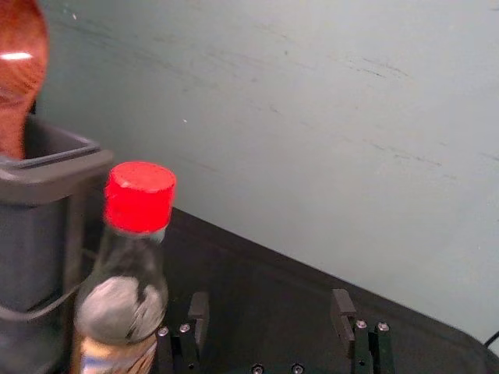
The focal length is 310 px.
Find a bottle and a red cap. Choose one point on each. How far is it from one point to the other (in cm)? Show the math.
Bottle: at (122, 299), depth ≈ 15.2 cm
Red cap: at (141, 187), depth ≈ 12.6 cm
Gap in the image plane ≈ 5.9 cm
Depth gap = 15.2 − 12.6 = 2.6 cm
Straight-line distance = √(gap in the image plane² + depth gap²) = √(5.9² + 2.6²) = 6.4 cm
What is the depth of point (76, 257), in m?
0.170
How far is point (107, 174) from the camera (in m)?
0.164
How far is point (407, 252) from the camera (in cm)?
66.9
